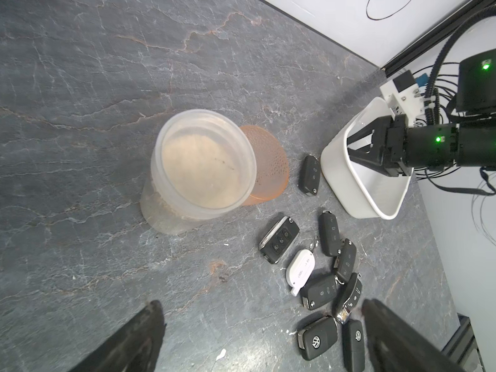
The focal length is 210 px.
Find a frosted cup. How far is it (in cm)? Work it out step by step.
Position in the image: (203, 165)
Edge pixels: (150, 162), (252, 188)
Span in the image = √((252 - 150)² + (188 - 162)²) = 105 px
Real span ≈ 6.3 cm
Depth = focal length · real span / span in the image = 210 · 6.3 / 105 = 12.6 cm
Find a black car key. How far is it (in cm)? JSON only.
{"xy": [318, 335], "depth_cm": 27.1}
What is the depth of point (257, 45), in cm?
36.9
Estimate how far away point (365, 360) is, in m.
0.329
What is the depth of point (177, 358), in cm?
19.8
